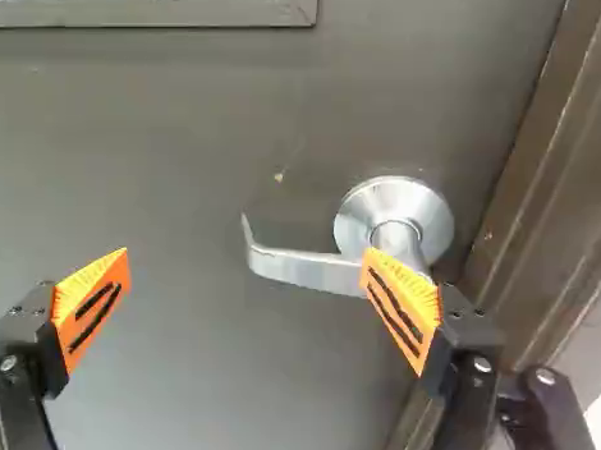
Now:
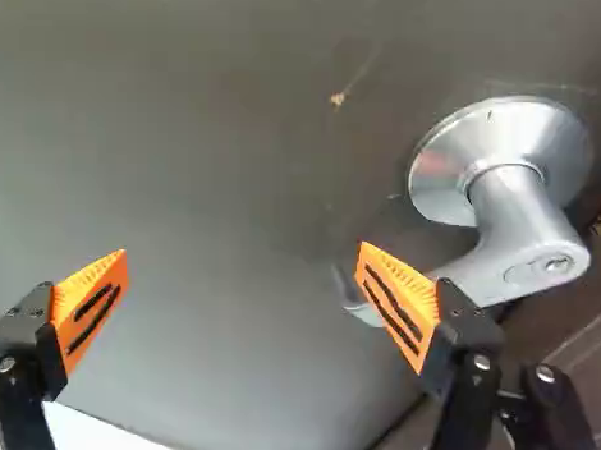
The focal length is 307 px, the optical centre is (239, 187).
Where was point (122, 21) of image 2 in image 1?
[141, 124]
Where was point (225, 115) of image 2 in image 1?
[209, 184]
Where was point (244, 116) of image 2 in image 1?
[223, 185]
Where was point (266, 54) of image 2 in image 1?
[235, 145]
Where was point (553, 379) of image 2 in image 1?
on the gripper
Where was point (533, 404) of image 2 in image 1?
on the gripper
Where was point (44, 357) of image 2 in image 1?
on the gripper
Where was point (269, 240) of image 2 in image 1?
[245, 279]
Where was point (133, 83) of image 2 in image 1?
[145, 162]
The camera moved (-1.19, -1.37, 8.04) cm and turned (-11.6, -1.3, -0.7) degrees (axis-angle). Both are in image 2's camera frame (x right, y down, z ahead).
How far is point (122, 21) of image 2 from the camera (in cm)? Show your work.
Match in image 1: (141, 124)
Lens distortion: small
Without the rotation = (141, 124) rotated by (11.6, 1.3, 0.7) degrees = (144, 55)
Parallax in y = 55 - 21 = 34 px
Pixels from centre = 55 - 187 = -132 px
Depth = (focal length * move down - pixels from centre * move ahead) / parallax = (307 * (-1.37) - (-132) * 8.04) / 34 = (-420.59 - (-1061.28)) / 34 = 640.69 / 34 = 18.8 cm
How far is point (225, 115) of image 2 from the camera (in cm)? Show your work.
Match in image 1: (209, 184)
Lens distortion: small
Without the rotation = (209, 184) rotated by (11.6, 1.3, 0.7) degrees = (216, 121)
Parallax in x = 216 - 225 = -9 px, too small to triangulate
Estimated depth ~ 19.7 cm
